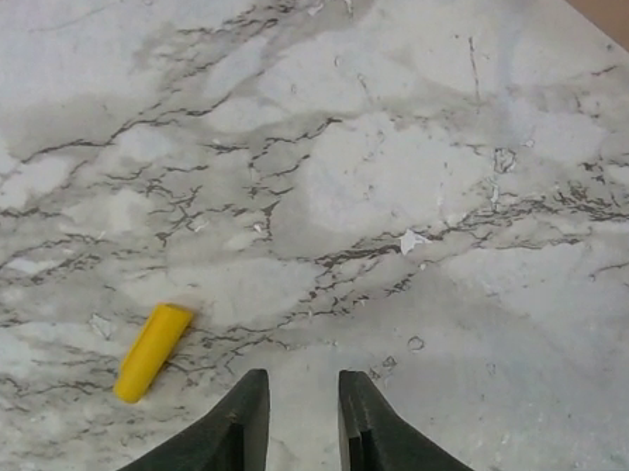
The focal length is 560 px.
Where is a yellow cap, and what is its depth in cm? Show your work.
Position in the image: (168, 321)
Edges: (120, 398), (177, 306)
Size in pixels = √((177 − 120)² + (398 − 306)²) = 108 px
Actual size ≈ 4.1 cm
Depth = focal length × actual size ÷ size in pixels = 560 × 4.1 ÷ 108 = 21.3 cm
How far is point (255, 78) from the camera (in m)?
0.20
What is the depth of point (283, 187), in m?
0.20
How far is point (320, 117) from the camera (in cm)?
20.0
